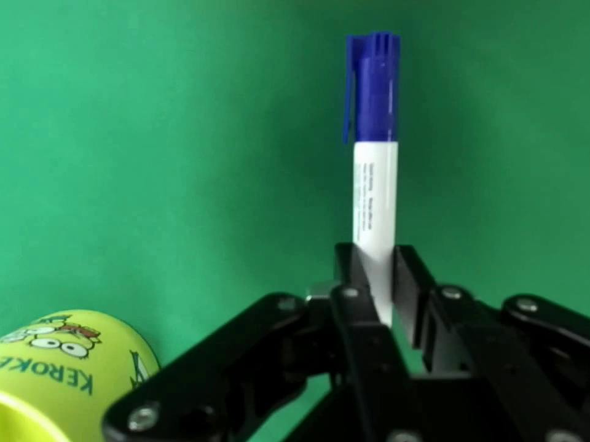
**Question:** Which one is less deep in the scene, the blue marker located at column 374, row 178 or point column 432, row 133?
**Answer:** the blue marker located at column 374, row 178

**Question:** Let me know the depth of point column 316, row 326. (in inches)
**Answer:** 4.8 inches

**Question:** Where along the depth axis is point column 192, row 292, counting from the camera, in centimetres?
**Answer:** 23.2 centimetres

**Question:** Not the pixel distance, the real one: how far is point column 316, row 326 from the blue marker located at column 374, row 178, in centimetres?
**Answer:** 6.4 centimetres

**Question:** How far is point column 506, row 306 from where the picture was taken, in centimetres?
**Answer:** 12.1 centimetres

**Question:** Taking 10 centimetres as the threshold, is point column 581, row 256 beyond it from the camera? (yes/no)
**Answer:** yes

